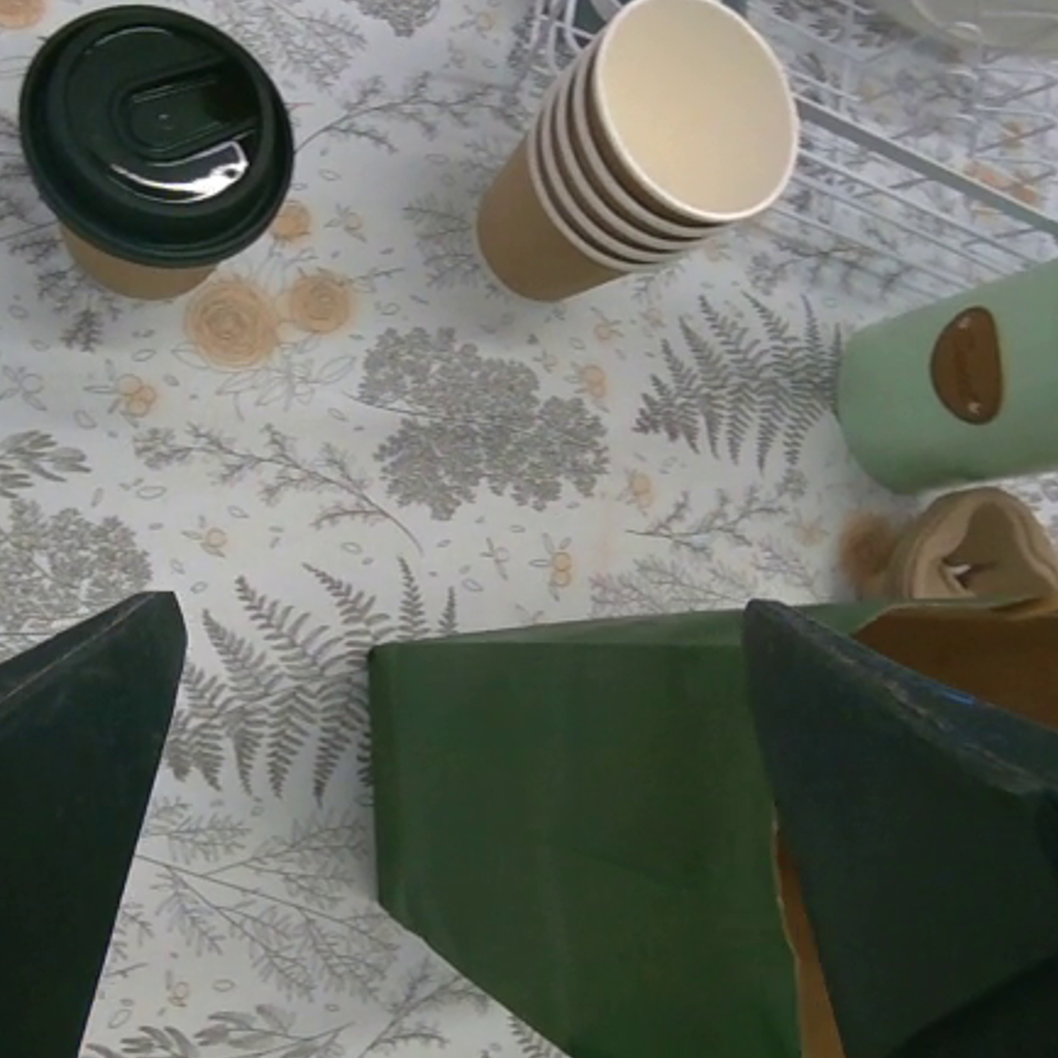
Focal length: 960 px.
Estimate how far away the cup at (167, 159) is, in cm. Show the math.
Real span ≈ 8.5 cm
Edges: (92, 14), (219, 259)
Span in the image = √((219 - 92)² + (259 - 14)²) = 276 px
Depth = focal length · real span / span in the image = 960 · 8.5 / 276 = 29.6 cm
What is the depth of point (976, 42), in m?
0.567
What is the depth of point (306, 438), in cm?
42.1
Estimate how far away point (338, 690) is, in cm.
41.3
